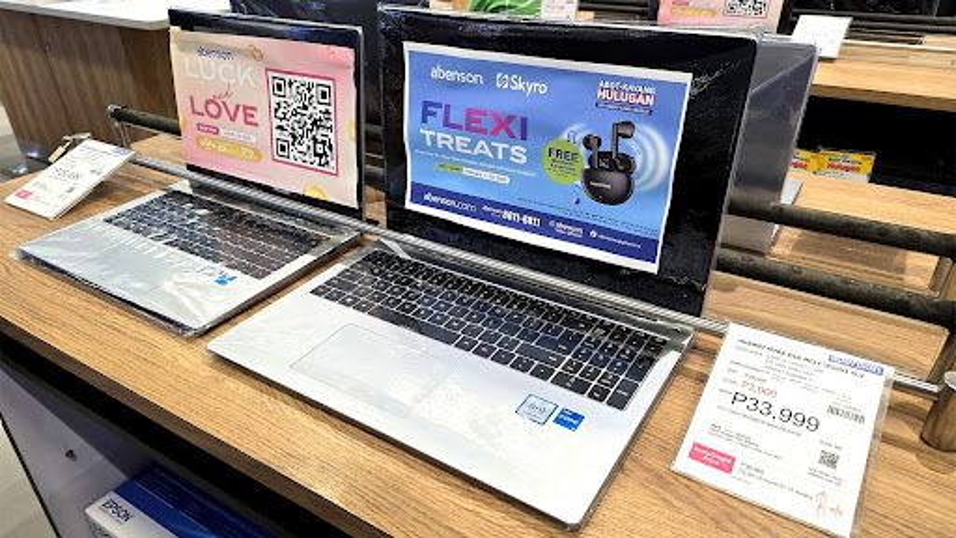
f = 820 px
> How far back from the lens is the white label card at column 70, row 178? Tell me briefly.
Estimated at 100.0 centimeters.
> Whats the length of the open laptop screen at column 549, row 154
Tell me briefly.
around 30.6 centimeters
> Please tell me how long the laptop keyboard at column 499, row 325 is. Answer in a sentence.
My estimate is 29.6 centimeters.
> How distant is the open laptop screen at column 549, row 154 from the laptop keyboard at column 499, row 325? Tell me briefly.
15.9 centimeters or so.
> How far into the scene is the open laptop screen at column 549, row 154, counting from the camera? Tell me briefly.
Close to 72.8 centimeters.
